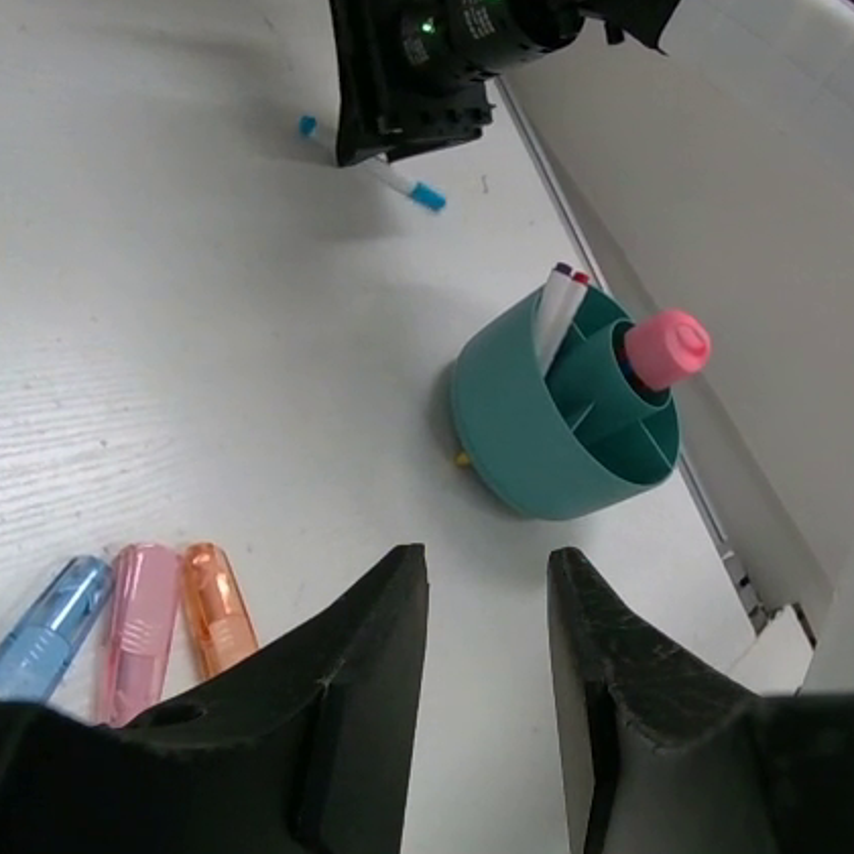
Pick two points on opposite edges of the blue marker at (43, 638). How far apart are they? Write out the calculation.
Real span: about 2.4 cm
Opposite edges: (21, 620), (70, 660)
Span in pixels = sqrt((70 - 21)^2 + (660 - 620)^2) = 63 px
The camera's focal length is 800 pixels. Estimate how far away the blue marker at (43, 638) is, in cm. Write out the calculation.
Depth = focal length * real span / span in pixels = 800 * 2.4 / 63 = 30.5 cm
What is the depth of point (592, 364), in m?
0.486
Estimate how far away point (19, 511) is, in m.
0.324
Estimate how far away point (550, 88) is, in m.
0.812
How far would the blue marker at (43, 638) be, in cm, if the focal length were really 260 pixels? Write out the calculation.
Depth = focal length * real span / span in pixels = 260 * 2.4 / 63 = 9.9 cm
